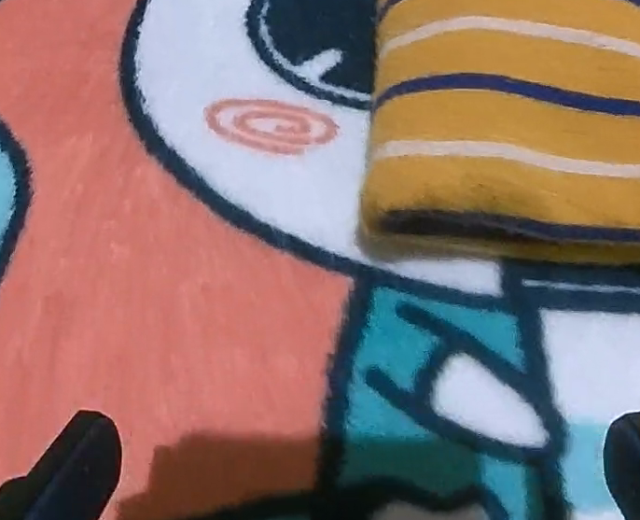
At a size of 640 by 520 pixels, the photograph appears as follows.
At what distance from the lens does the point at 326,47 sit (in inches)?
8.51

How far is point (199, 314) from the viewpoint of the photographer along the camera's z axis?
0.582 feet

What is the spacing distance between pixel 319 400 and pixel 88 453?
8.2cm

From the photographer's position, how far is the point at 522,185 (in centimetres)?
14.9

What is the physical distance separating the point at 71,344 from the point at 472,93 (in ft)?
0.481

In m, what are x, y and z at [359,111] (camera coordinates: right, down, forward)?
(0.014, -0.054, 0.204)

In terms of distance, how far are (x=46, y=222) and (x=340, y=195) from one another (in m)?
0.107

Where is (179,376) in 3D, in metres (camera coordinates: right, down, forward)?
(-0.043, 0.036, 0.170)

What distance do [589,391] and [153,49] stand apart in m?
0.208

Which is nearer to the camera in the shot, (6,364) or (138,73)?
(6,364)

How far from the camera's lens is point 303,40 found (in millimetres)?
218

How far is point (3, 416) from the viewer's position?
166mm

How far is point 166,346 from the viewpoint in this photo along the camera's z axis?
0.570ft

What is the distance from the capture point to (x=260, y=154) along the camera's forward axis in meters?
0.198

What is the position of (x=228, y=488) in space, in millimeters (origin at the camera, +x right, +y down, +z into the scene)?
(-28, 66, 157)

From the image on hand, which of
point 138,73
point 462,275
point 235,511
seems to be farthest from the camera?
point 138,73

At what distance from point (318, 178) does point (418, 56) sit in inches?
2.16

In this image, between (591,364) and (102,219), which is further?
(102,219)

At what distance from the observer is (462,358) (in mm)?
169

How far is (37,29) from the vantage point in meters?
0.231

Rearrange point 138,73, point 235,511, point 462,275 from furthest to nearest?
point 138,73 → point 462,275 → point 235,511

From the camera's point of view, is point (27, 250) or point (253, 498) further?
point (27, 250)

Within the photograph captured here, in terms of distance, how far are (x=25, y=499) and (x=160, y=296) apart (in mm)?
106
